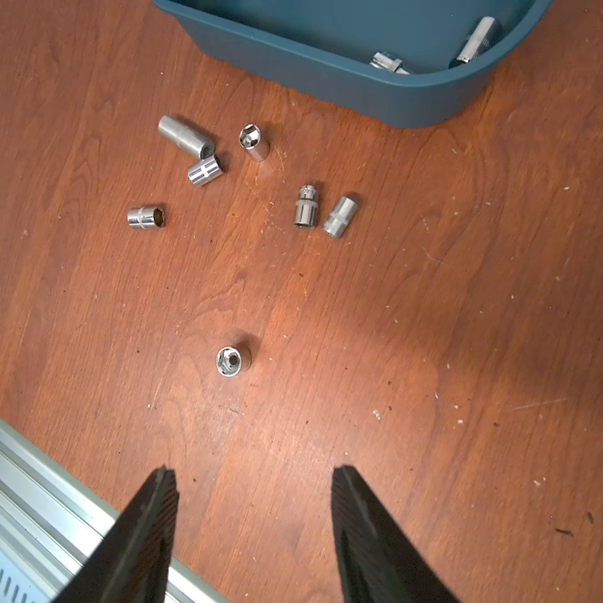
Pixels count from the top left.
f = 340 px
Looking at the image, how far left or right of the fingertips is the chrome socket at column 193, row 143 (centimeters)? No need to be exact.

Roughly 5 centimeters left.

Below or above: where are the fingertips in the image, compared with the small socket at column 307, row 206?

In the image, the fingertips are below the small socket at column 307, row 206.

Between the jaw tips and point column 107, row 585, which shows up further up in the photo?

In the photo, the jaw tips appear further up.

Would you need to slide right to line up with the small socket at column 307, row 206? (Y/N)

Y

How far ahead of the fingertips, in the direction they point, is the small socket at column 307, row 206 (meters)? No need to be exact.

It's 0.17 meters.

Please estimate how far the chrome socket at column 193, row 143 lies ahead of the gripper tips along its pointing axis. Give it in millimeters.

The chrome socket at column 193, row 143 is 218 millimeters ahead.

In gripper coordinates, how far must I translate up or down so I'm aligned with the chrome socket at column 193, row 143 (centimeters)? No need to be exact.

It's 7 centimeters up.

